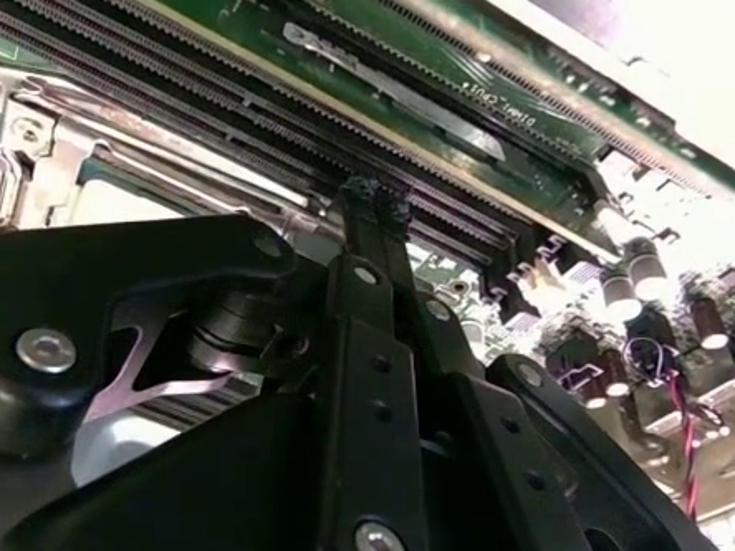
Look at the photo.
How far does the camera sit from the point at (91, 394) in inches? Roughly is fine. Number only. 3
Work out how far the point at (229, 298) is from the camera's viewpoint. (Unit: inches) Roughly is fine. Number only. 4
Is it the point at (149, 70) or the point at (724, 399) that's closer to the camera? point at (149, 70)
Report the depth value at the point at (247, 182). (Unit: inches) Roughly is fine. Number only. 6
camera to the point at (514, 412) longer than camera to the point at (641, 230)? no
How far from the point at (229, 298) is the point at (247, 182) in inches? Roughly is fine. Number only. 2
